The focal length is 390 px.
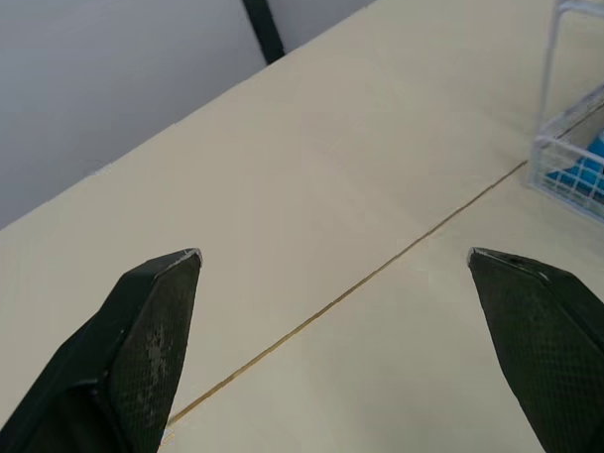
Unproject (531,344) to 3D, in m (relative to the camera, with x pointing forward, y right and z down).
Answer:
(0.076, 0.045, 0.023)

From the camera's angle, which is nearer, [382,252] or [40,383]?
[40,383]

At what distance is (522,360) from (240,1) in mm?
748

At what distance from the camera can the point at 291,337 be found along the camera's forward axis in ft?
0.971

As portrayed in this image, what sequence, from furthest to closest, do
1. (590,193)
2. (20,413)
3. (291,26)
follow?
1. (291,26)
2. (590,193)
3. (20,413)

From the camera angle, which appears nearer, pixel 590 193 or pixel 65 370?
pixel 65 370

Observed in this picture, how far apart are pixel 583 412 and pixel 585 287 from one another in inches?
0.85

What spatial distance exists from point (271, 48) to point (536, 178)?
0.586 meters

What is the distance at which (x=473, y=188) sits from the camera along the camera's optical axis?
328 mm

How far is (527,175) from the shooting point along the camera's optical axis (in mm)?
318

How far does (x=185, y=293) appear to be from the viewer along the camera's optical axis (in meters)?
0.089

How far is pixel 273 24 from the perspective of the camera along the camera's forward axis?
0.715 metres

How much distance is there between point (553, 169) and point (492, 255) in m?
0.257

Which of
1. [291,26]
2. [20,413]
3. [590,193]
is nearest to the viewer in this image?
[20,413]

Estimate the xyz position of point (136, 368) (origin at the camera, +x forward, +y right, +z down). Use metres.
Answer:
(0.063, -0.027, 0.023)

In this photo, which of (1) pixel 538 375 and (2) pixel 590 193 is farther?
(2) pixel 590 193

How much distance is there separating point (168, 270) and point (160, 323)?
0.011 metres

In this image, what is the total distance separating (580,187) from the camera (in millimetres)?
280

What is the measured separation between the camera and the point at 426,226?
0.317m

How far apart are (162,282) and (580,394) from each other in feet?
0.246

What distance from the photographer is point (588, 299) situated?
6.8 cm

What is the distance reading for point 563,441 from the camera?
67 mm

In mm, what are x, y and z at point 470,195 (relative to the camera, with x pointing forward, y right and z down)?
(325, 142, -26)
